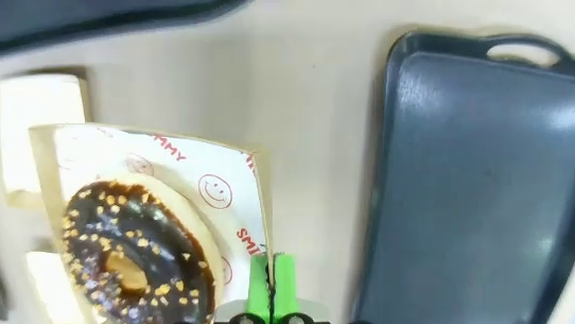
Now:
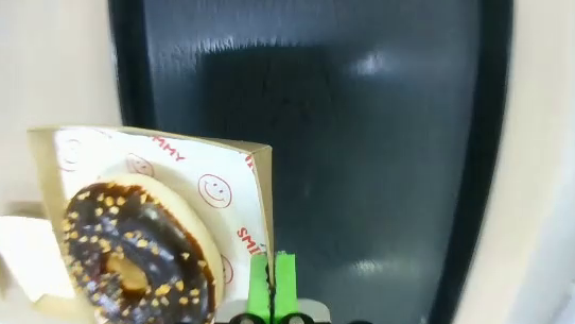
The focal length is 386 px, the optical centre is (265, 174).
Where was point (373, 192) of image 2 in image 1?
[520, 231]
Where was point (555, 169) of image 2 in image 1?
out of view
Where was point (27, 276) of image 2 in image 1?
hidden
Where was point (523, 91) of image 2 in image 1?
out of view
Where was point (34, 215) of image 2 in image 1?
hidden
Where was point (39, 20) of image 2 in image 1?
[270, 70]
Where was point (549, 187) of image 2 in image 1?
out of view
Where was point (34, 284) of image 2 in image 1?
out of view
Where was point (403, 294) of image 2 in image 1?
[518, 303]
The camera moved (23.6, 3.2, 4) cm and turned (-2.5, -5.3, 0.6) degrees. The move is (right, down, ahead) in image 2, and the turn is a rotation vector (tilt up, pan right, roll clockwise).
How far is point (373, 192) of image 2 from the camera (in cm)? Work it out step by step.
Same point in image 1: (520, 231)
Lens distortion: too large to triangulate
Depth by eye ≈ 30.3 cm
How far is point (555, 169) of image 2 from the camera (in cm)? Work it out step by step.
Same point in image 1: out of view, so can't triangulate
Depth by eye ≈ 27.2 cm
